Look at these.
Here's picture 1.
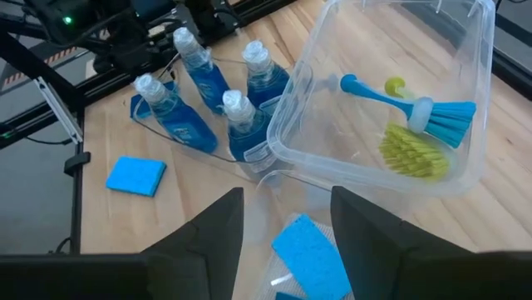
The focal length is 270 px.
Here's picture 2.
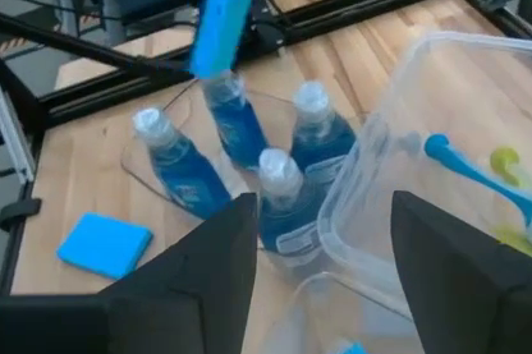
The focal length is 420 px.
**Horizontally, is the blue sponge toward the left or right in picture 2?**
left

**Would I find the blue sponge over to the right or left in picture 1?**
left

